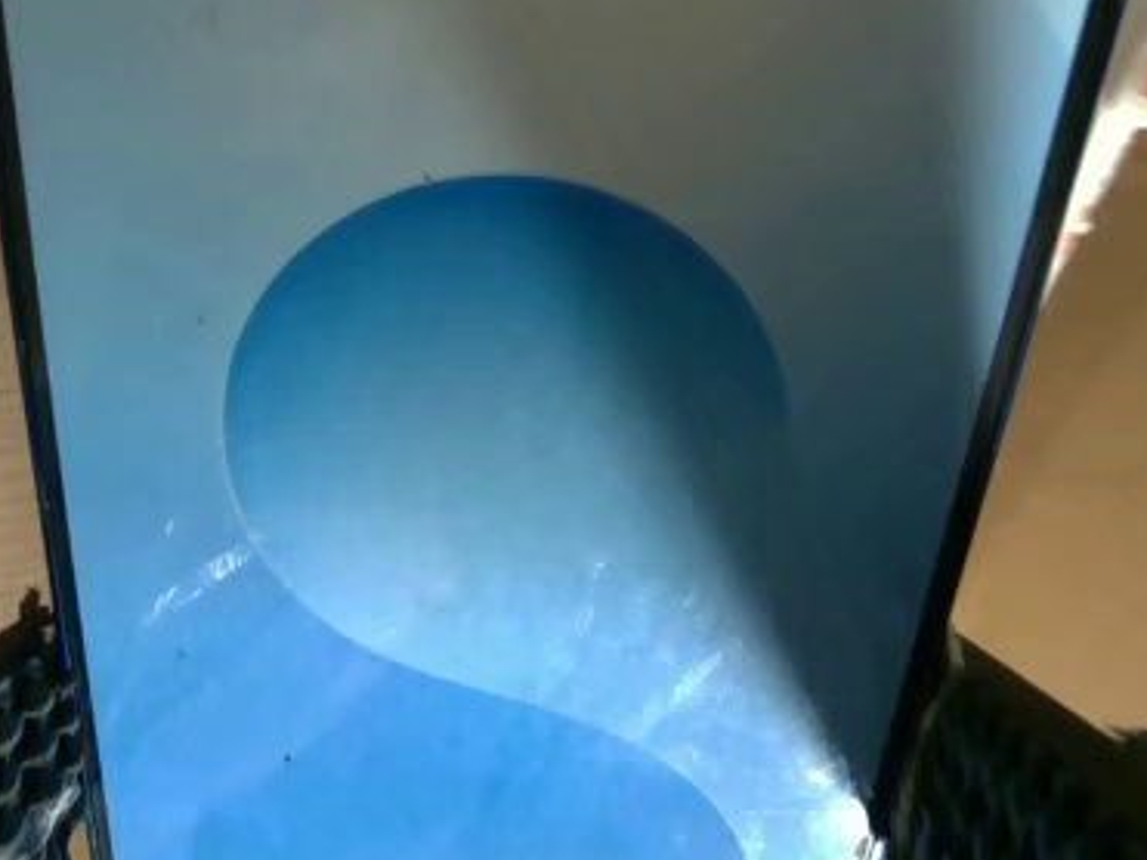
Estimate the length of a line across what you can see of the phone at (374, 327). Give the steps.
Actual size ≈ 7.7 cm
Edges: (20, 327), (1027, 327)
Size in the image = 1027 − 20 = 1007 px
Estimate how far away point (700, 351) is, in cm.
7.7
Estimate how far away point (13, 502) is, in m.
0.188
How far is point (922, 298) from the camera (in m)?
0.074
